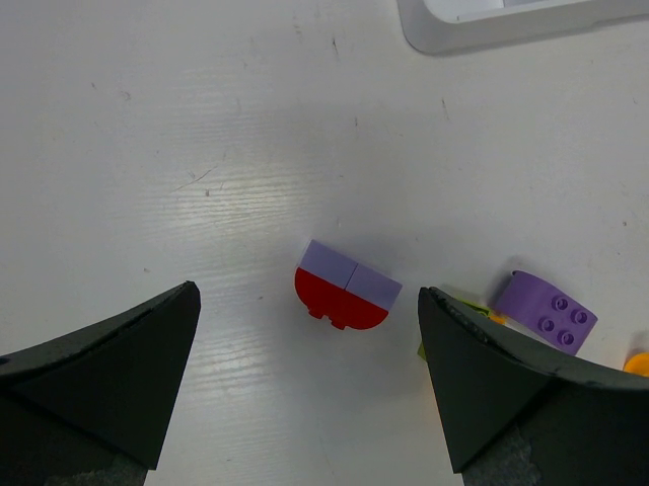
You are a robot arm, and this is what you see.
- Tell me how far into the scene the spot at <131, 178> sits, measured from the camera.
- 263mm
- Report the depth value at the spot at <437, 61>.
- 278mm
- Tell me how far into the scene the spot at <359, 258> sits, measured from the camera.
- 277mm
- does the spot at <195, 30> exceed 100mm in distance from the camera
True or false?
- true
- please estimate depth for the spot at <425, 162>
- 279mm
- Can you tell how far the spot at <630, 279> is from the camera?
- 295mm
